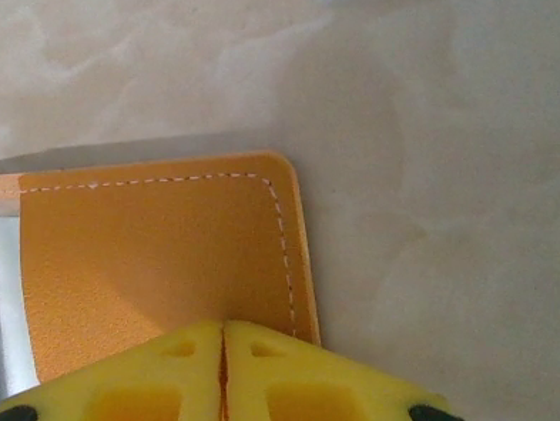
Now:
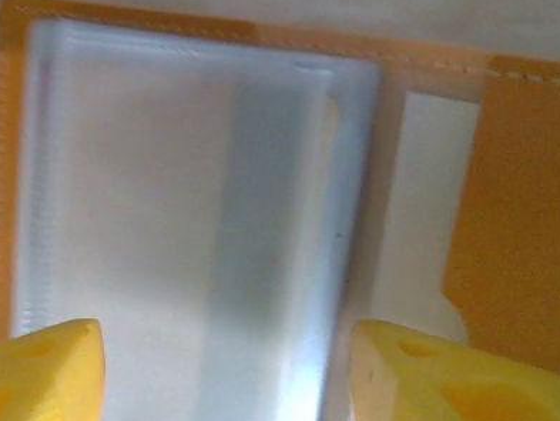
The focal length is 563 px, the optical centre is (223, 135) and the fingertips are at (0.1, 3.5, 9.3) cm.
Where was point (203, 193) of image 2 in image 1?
out of view
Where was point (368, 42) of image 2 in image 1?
out of view
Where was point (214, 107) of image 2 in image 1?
out of view
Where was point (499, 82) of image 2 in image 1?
[26, 197]
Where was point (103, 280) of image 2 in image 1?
out of view
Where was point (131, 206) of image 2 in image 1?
out of view
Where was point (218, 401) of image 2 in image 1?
out of view
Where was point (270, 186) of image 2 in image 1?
out of view
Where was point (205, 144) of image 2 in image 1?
out of view
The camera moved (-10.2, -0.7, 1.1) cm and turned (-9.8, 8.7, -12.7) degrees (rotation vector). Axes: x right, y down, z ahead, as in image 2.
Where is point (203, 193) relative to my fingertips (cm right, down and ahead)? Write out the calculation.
Same point in image 1: out of view, so can't triangulate
Depth by eye ≈ 11.1 cm
Right of the camera = (x − centre x) × depth ÷ focal length = (203 − 223) × 11.1 ÷ 563 = -0.4 cm
Down from the camera = (y − centre y) × depth ÷ focal length = (193 − 135) × 11.1 ÷ 563 = 1.1 cm
Offset = (right, down, depth) − fingertips = (-0.4, 1.1, 11.1) − (0.1, 3.5, 9.3) = (-0.5, -2.4, 1.8) cm
Between the fingers? no
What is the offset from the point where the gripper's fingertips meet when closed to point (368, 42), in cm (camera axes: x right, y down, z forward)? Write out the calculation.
Same point in image 1: out of view, so can't triangulate
Depth by eye ≈ 10.5 cm
Right of the camera = (x − centre x) × depth ÷ focal length = (368 − 223) × 10.5 ÷ 563 = 2.7 cm
Down from the camera = (y − centre y) × depth ÷ focal length = (42 − 135) × 10.5 ÷ 563 = -1.7 cm
Offset = (right, down, depth) − fingertips = (2.7, -1.7, 10.5) − (0.1, 3.5, 9.3) = (2.6, -5.2, 1.2) cm
Between the fingers? no
